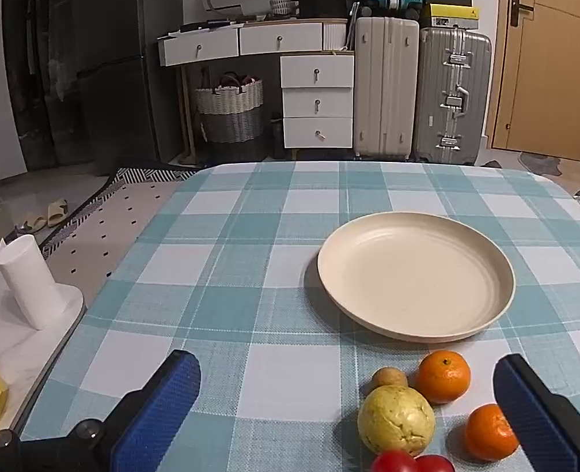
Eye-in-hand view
**How much farther away does the spot at column 225, row 463 sit than the yellow-green guava at column 396, row 420? Round it.**
3 cm

**How much farther away does the checked table at column 252, row 259 sit than the orange at column 443, row 376? Round it.**
23 cm

**How much farther away does the cream plate at column 416, row 275 sit than the small brown fruit at column 389, row 377? Round it.**
16 cm

**How much farther away does the spot at column 88, row 170 sit than the spot at column 447, row 225? Round it.**
213 cm

**How much farther away does the spot at column 159, row 108 sit than the spot at column 357, row 238? Round it.**
169 cm

**How much farther away does the spot at column 90, row 119 sit than the spot at column 173, row 267? Round it.**
185 cm

**distance the orange at column 443, row 376 and the checked table at column 252, row 259
Round it.**
31 cm

**dist the small brown fruit at column 389, row 377 to the yellow-green guava at column 396, row 420? Round it.**
6 cm

